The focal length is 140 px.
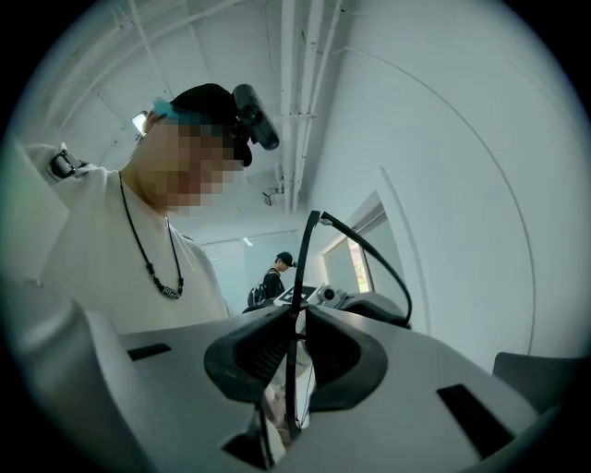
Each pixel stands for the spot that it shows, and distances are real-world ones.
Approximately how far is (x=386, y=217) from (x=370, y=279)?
660 mm

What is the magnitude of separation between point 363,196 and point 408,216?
1.412 feet

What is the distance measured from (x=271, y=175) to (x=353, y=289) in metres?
2.745

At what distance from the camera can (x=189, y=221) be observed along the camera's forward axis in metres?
2.782

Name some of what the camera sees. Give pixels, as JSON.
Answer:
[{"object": "cap", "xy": [283, 258]}]

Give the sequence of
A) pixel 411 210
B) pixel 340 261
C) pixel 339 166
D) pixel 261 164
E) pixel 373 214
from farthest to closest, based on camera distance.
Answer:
pixel 261 164, pixel 340 261, pixel 339 166, pixel 373 214, pixel 411 210

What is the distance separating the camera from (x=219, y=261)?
8.719 feet

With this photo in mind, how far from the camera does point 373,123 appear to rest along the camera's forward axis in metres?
0.669

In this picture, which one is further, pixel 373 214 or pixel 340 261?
pixel 340 261

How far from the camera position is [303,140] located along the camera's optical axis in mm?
1440

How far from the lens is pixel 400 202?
2.066 ft

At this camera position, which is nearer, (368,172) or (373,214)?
(368,172)

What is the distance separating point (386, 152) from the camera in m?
0.648

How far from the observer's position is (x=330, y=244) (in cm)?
204.7

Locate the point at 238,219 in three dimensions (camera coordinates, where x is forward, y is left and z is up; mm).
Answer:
(2920, 1287, 370)

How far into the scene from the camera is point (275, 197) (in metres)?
2.947

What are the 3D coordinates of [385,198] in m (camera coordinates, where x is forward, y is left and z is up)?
(0.706, -0.507, 0.218)

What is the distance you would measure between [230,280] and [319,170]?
2.570 m
